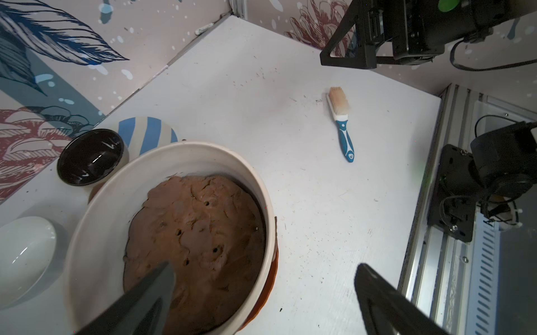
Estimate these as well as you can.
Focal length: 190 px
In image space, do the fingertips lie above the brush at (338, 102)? no
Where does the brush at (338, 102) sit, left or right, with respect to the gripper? right
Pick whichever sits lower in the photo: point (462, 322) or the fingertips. point (462, 322)
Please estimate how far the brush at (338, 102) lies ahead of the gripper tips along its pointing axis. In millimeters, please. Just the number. 406
